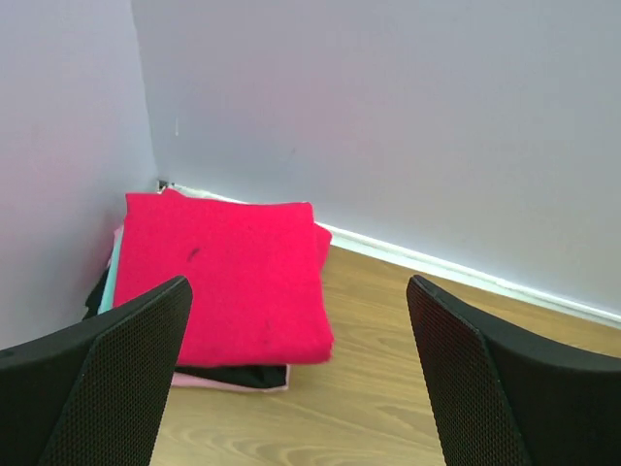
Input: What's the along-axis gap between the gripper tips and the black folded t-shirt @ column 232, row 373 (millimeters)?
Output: 75 millimeters
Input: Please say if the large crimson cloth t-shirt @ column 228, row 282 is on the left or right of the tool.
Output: Left
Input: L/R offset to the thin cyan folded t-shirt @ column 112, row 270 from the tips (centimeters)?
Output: 21.8 centimeters to the left
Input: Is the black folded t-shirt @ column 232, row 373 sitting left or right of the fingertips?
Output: Left
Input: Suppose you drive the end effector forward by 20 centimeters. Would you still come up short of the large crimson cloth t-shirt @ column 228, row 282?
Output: No
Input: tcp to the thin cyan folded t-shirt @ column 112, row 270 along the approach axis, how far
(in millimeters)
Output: 161 millimeters
